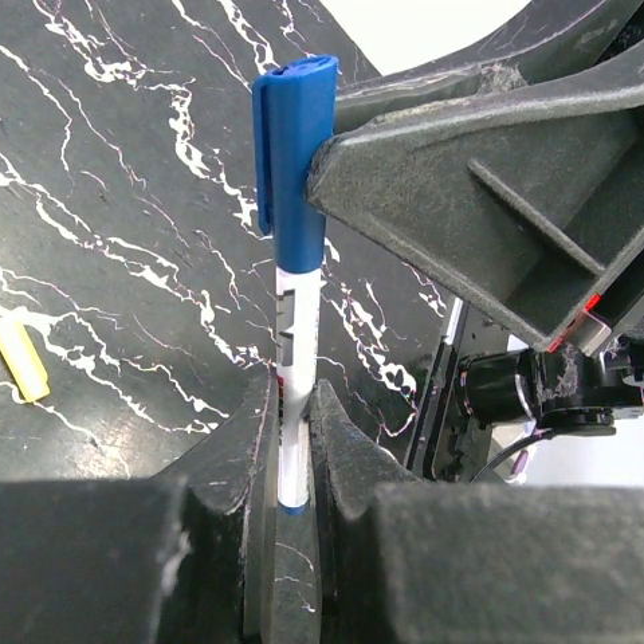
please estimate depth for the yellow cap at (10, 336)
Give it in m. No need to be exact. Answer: 0.24
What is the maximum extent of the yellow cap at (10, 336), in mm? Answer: 41
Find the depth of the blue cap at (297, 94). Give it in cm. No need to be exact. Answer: 9
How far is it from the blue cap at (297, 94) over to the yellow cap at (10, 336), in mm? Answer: 211
